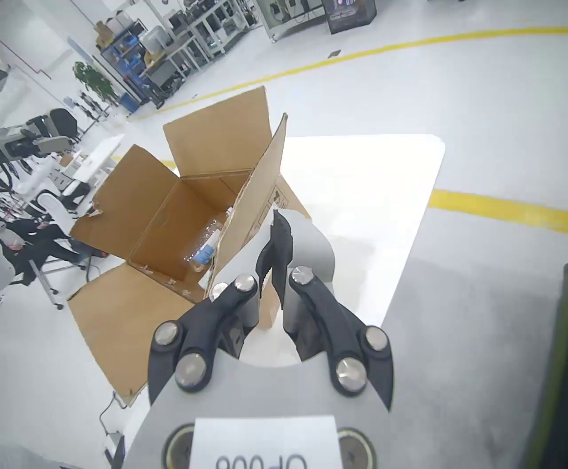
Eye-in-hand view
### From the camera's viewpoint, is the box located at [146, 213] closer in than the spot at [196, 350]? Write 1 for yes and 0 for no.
0

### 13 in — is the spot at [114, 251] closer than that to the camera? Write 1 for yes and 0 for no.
0

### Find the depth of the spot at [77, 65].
Roughly 173.0 in.

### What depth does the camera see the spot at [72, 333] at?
Roughly 69.8 in.

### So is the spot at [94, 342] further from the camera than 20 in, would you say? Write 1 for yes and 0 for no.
0

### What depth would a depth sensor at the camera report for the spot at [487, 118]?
Roughly 39.9 in.

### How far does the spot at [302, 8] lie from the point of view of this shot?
Roughly 105.5 in.

